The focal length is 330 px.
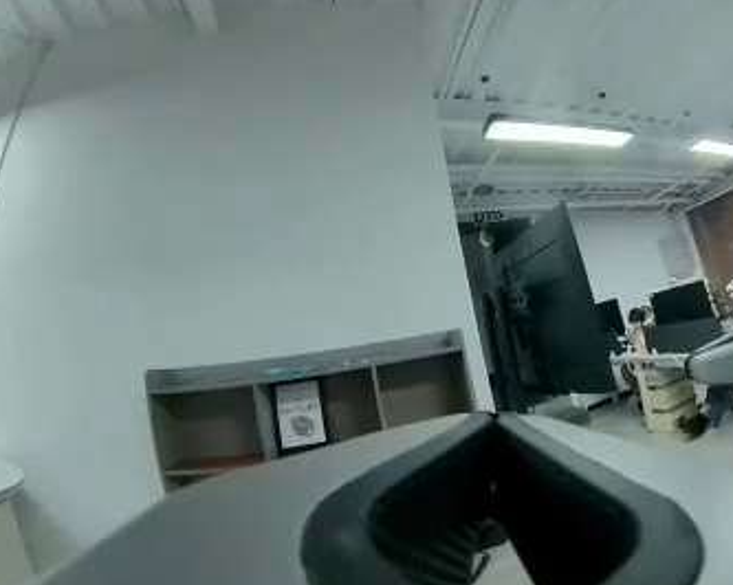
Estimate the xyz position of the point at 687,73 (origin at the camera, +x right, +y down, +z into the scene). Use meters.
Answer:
(2.323, -1.703, 1.390)

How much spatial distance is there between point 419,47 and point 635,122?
2.33 meters

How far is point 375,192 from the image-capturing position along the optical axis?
1132 millimetres

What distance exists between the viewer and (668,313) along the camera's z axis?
1951 millimetres

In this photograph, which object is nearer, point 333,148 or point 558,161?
point 333,148

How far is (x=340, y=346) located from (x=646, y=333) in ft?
8.93

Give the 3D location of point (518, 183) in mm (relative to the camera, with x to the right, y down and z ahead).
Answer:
(1482, -1107, 2969)

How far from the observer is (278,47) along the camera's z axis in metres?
1.25

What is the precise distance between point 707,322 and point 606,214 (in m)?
2.48

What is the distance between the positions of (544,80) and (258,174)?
197.3 cm

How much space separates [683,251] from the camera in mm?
3334

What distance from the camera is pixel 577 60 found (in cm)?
154.4

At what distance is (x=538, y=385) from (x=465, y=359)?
0.72 meters

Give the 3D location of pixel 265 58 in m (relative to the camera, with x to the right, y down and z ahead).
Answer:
(-0.482, -0.939, 1.241)

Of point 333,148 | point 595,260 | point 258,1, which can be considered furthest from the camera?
point 595,260

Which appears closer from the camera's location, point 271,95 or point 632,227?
point 271,95

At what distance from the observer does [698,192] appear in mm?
3125

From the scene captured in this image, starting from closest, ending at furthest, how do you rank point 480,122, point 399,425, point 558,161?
1. point 399,425
2. point 480,122
3. point 558,161

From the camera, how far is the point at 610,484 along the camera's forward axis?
57 mm

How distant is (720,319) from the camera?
144.2 centimetres

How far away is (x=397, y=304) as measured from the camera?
1066 millimetres

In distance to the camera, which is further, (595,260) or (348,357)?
(595,260)

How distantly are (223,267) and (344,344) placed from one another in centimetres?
45.2
